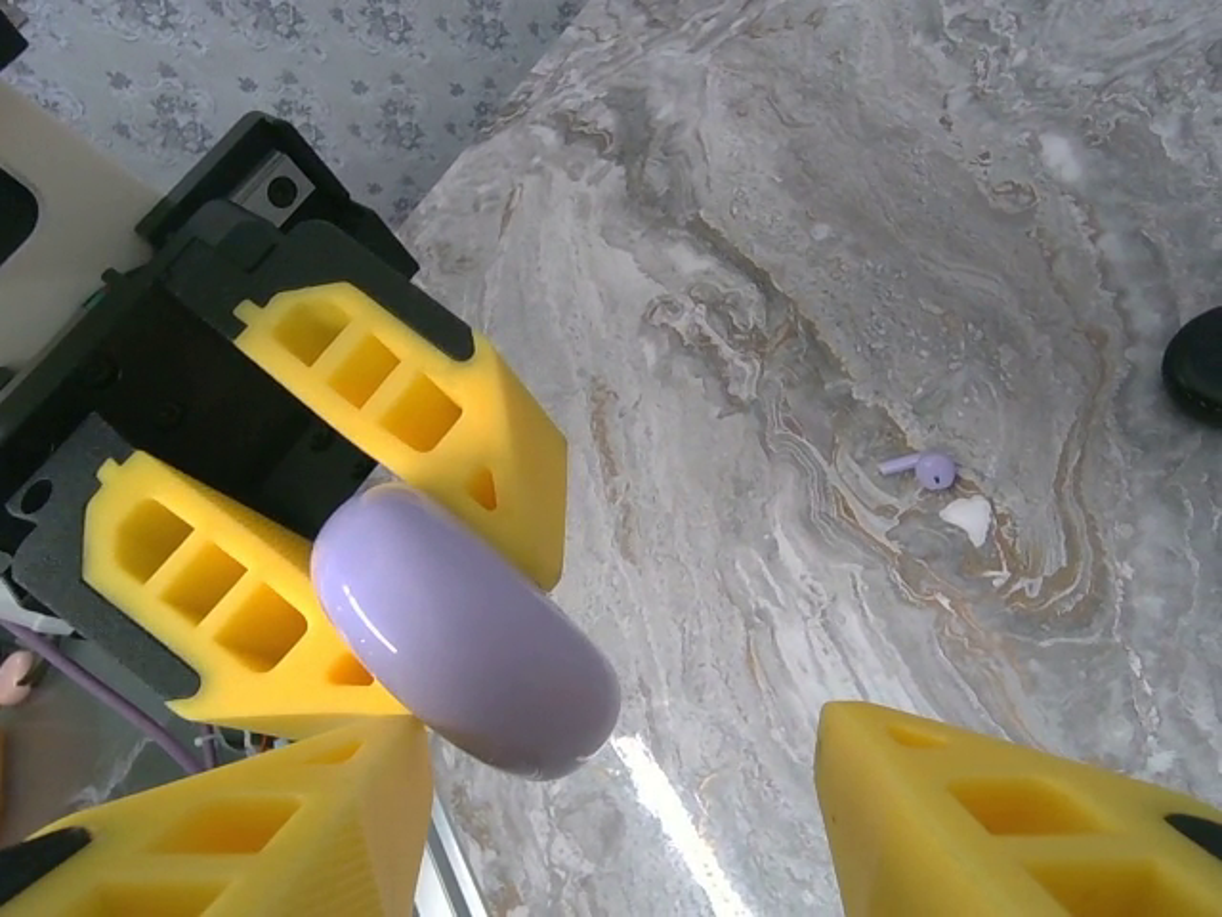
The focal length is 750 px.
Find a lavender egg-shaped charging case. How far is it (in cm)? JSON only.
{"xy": [447, 625], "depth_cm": 9.0}
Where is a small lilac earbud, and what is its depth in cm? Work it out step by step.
Location: (936, 469)
Edges: (895, 458), (955, 477)
Size in the image = sqrt((955 - 895)^2 + (477 - 458)^2) = 63 px
True size: about 2.6 cm
Depth = focal length * true size / size in the image = 750 * 2.6 / 63 = 31.0 cm
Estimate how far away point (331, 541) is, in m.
0.096
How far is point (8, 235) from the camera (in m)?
0.110
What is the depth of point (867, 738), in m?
0.079
